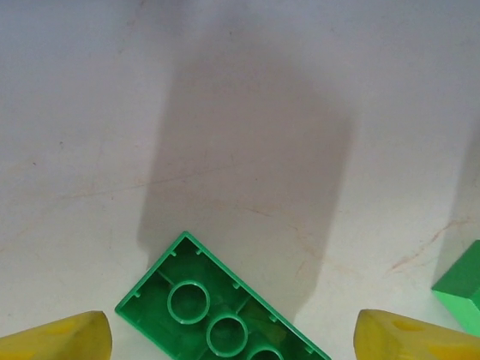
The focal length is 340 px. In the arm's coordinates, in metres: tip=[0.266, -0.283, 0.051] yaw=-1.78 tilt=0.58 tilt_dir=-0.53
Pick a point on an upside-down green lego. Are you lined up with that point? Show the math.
Upside-down green lego: pixel (225, 327)
Going straight down, the gripper lands at: (224, 317)
Error right in the image: about 0.001 m
Error up in the image: about -0.003 m
Image right, in the arm's axes = (cos(yaw), sin(yaw)) = (cos(-1.78), sin(-1.78)) = (-0.208, -0.978)
Image up, in the arm's axes = (-sin(yaw), cos(yaw)) = (0.978, -0.208)
Move = error right * image right + error up * image up = 0.001 * (-0.208, -0.978) + (-0.003) * (0.978, -0.208) = (-0.003, 0.000) m
New position = tip + move = (0.266, -0.283) + (-0.003, 0.000) = (0.263, -0.283) m
Distance to move = sqrt((-0.003)^2 + 0.000^2) = 0.003 m
Lined up (within 0.02 m)? 0.003 < 0.02, so yes
